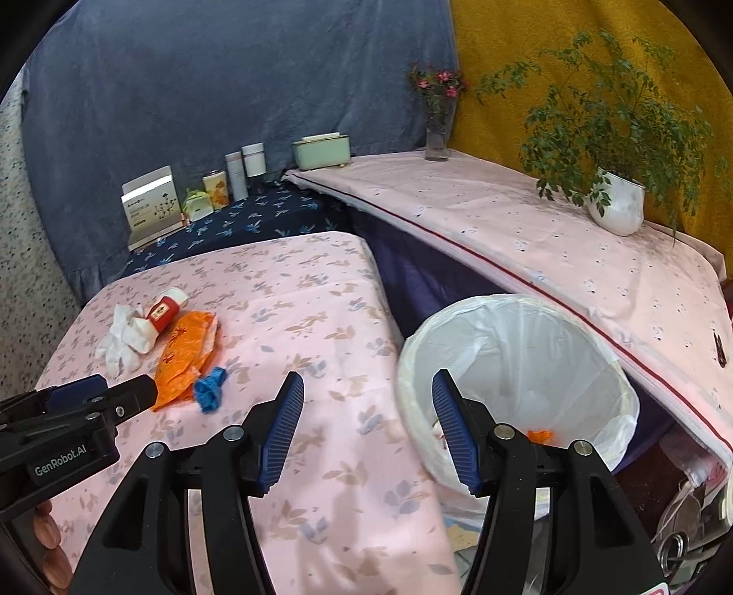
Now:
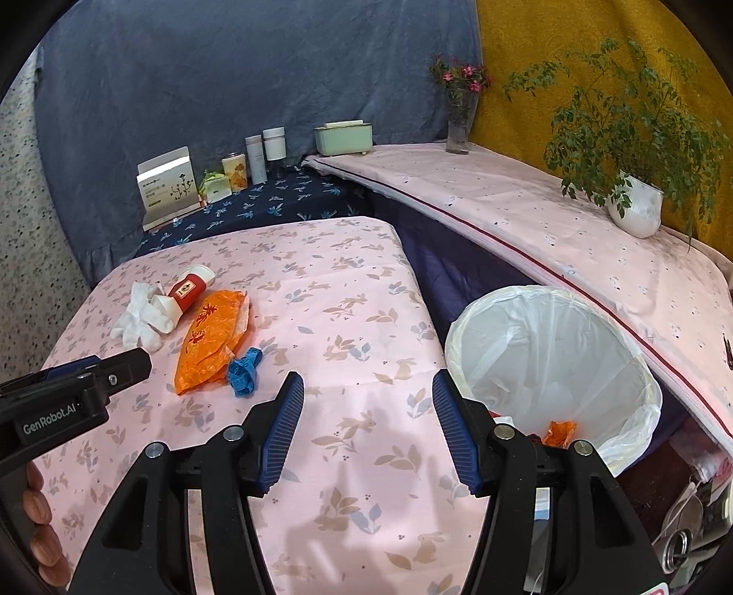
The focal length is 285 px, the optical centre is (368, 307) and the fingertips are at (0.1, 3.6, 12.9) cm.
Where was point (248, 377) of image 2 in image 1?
[212, 395]
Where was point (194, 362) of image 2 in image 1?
[166, 381]
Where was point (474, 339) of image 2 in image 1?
[437, 352]
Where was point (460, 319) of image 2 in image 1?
[416, 334]
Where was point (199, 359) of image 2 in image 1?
[169, 378]
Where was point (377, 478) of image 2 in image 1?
[325, 492]
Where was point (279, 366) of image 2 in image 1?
[242, 384]
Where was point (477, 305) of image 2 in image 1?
[436, 318]
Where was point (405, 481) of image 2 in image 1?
[351, 495]
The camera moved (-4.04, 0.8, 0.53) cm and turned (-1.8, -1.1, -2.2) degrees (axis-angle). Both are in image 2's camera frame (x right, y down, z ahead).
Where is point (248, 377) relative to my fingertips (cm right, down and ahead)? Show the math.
Match in image 1: (212, 395)
Lens distortion: too large to triangulate
Depth ≈ 23.6 cm
Right of the camera ≈ -10.8 cm
Down from the camera ≈ 6.3 cm
Offset = (right, down, depth) - fingertips = (-10.8, 6.3, 23.6) - (0.1, 3.6, 12.9) = (-10.9, 2.7, 10.7) cm
Between the fingers? no
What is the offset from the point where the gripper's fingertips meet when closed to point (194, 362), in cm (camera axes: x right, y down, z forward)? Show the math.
Match in image 1: (166, 381)
Lens distortion: too large to triangulate
Depth ≈ 23.3 cm
Right of the camera ≈ -16.6 cm
Down from the camera ≈ 5.2 cm
Offset = (right, down, depth) - fingertips = (-16.6, 5.2, 23.3) - (0.1, 3.6, 12.9) = (-16.7, 1.6, 10.4) cm
Between the fingers? no
